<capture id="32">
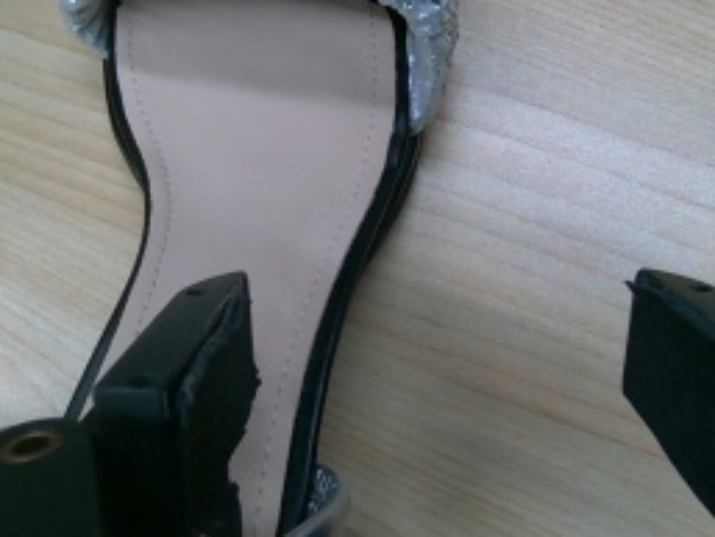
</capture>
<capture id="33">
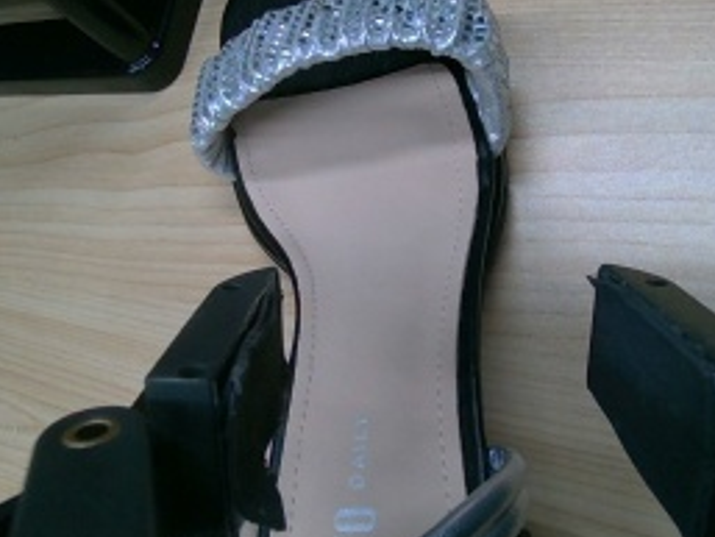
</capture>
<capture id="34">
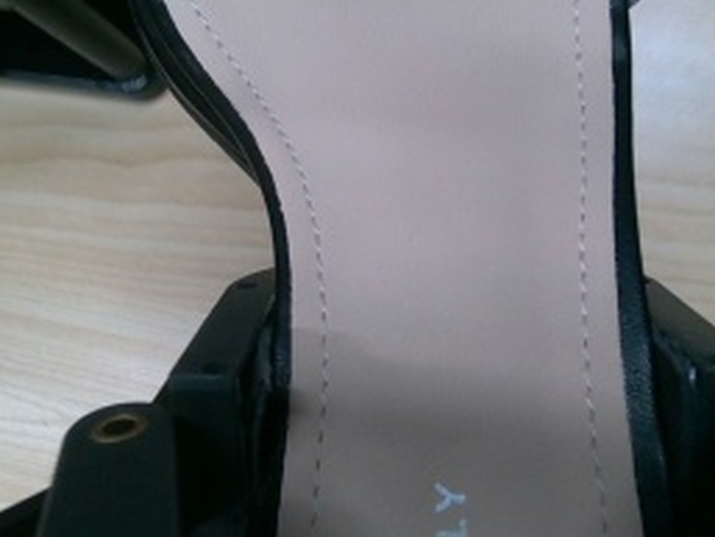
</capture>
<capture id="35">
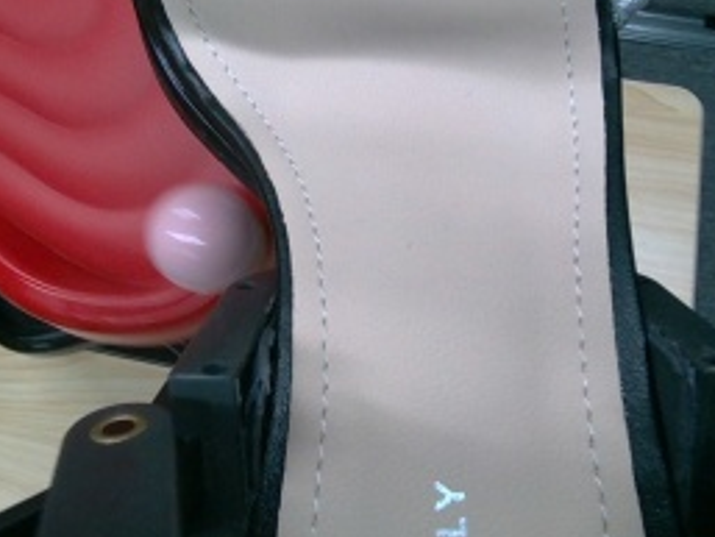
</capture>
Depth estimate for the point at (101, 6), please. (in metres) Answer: Looks like 0.198 metres.
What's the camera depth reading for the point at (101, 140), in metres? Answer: It's roughly 0.206 metres from the lens.
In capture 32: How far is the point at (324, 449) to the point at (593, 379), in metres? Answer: Just about 0.069 metres.
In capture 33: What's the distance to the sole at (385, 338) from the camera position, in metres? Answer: Roughly 0.146 metres from the viewpoint.
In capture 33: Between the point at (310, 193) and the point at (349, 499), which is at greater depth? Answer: The point at (310, 193) sits farther back.
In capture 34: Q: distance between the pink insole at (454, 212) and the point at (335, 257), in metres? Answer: ~0.014 metres
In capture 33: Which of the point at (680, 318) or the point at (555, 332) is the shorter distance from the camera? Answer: It's the point at (680, 318).
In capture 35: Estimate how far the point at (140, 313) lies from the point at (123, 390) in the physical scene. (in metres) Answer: Roughly 0.351 metres.
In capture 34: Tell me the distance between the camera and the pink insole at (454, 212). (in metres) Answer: About 0.066 metres.
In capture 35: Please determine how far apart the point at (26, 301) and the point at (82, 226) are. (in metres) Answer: Estimated: 0.030 metres.
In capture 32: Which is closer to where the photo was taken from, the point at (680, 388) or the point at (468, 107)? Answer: The point at (680, 388) is in front.
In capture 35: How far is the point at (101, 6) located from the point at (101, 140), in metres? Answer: My estimate is 0.042 metres.
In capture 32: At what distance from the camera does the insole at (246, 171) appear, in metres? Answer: About 0.148 metres.
